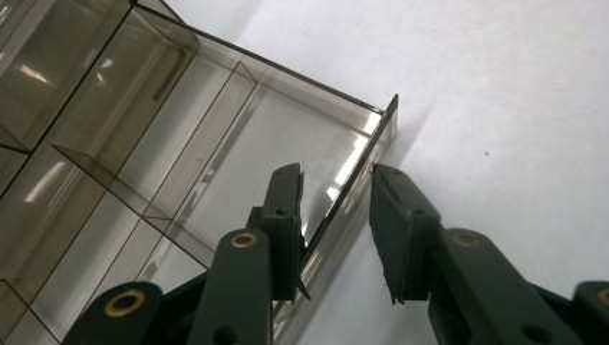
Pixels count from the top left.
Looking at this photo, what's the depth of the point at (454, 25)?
It's about 126 mm away.
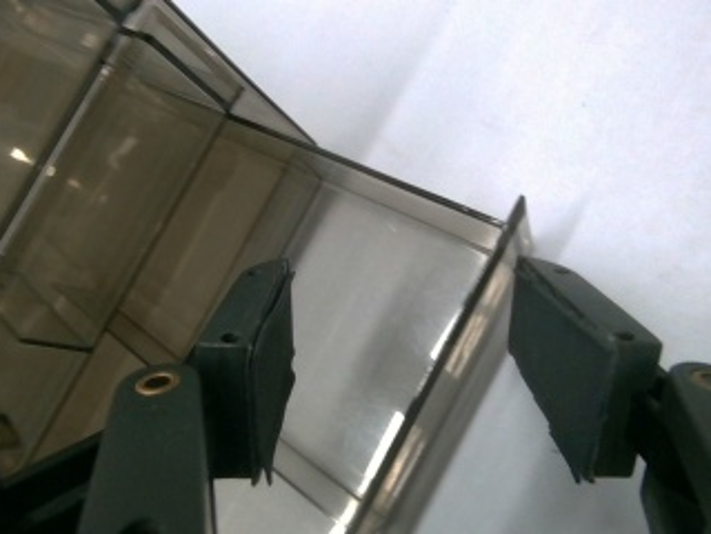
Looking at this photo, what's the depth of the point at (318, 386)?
It's about 136 mm away.
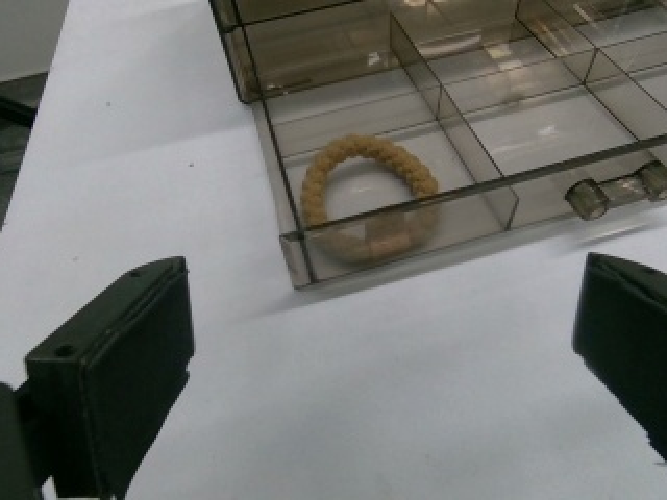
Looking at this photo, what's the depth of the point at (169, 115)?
It's about 227 mm away.
